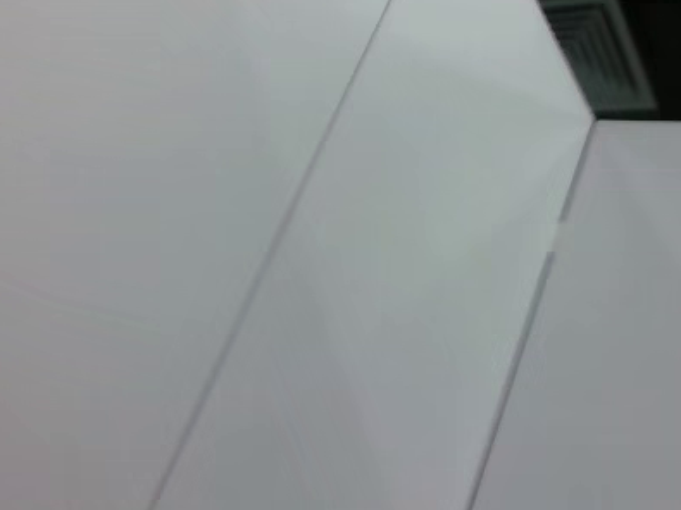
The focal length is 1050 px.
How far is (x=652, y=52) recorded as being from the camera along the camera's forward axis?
3334mm

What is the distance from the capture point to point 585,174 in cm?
125.1

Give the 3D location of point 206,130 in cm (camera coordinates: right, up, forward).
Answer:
(-9.4, 8.7, 73.7)

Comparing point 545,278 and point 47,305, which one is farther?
point 545,278

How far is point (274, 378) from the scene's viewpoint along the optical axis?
0.809 metres

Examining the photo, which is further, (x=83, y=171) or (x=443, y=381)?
(x=443, y=381)

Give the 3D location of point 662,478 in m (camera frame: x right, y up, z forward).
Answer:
(0.306, -0.212, 0.994)

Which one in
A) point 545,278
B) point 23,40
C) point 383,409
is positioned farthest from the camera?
point 545,278

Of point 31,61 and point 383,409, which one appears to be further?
point 383,409

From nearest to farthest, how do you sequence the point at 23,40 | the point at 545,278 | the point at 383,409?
1. the point at 23,40
2. the point at 383,409
3. the point at 545,278

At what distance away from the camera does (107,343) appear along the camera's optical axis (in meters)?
0.673

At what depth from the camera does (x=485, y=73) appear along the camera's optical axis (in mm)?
1073

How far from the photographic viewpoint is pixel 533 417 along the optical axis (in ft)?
3.550

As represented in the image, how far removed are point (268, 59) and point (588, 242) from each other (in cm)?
53.9

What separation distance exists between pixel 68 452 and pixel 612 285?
68.1cm

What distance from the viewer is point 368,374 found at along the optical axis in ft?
2.989

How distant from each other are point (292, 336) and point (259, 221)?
0.099 m

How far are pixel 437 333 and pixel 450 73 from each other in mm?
252

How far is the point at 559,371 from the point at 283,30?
19.72 inches

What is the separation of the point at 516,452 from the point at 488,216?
0.799 ft

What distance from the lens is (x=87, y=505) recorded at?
0.666 meters

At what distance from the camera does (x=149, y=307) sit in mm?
700

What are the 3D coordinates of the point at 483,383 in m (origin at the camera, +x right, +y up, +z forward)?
(0.148, -0.133, 1.081)
